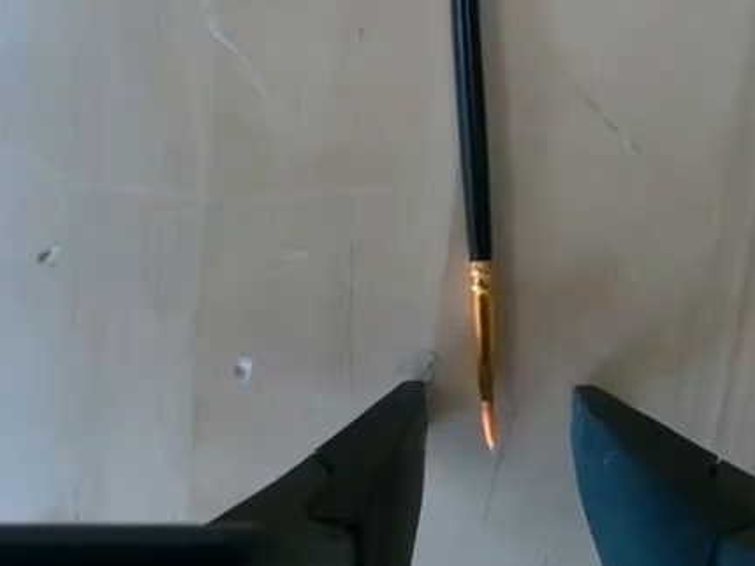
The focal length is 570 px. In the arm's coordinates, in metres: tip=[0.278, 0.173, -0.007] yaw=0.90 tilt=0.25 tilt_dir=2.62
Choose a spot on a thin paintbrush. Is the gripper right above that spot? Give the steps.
Thin paintbrush: at (486, 371)
Spot straight below the gripper: (505, 420)
Offset right in the picture ~ -0.004 m
Offset up in the picture ~ 0.013 m
Picture right, in the arm's axes = (cos(yaw), sin(yaw)) = (cos(0.90), sin(0.90)) = (0.622, 0.783)
Picture up, in the arm's axes = (-sin(yaw), cos(yaw)) = (-0.783, 0.622)
Move = offset right * picture right + offset up * picture up = -0.004 * (0.622, 0.783) + 0.013 * (-0.783, 0.622) = (-0.013, 0.005) m
Goal = tip + move = (0.278, 0.173) + (-0.013, 0.005) = (0.265, 0.178) m
Distance to move = sqrt((-0.013)**2 + 0.005**2) = 0.014 m
Lined up (within 0.02 m)? 0.014 < 0.02, so yes
